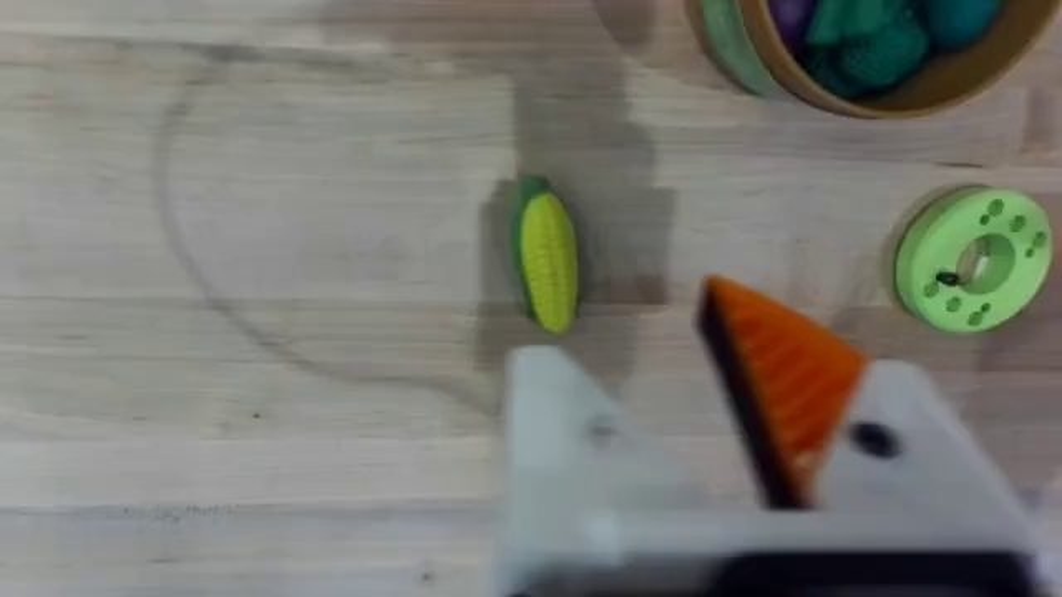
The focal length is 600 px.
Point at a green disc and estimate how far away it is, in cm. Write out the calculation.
Location: (974, 246)
Opposite edges: (896, 258), (1051, 258)
Size in the image = 1051 - 896 = 155 px
True size: about 9.2 cm
Depth = focal length * true size / size in the image = 600 * 9.2 / 155 = 35.6 cm
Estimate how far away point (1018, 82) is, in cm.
36.9
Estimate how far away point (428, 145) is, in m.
0.347
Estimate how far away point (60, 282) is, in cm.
34.3
